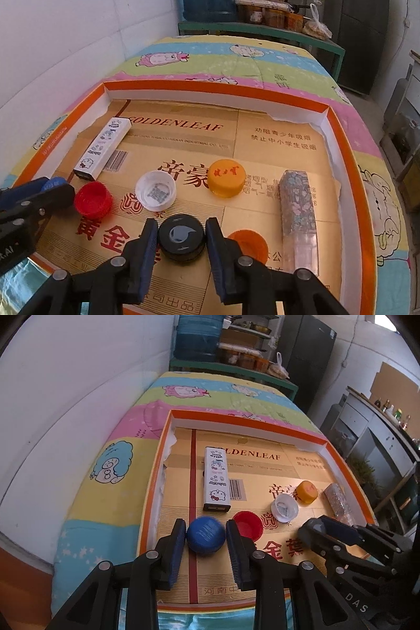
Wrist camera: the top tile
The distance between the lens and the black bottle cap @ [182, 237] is 114 mm.
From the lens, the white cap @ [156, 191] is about 151 mm away.
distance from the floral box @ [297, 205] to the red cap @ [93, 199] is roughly 158 mm
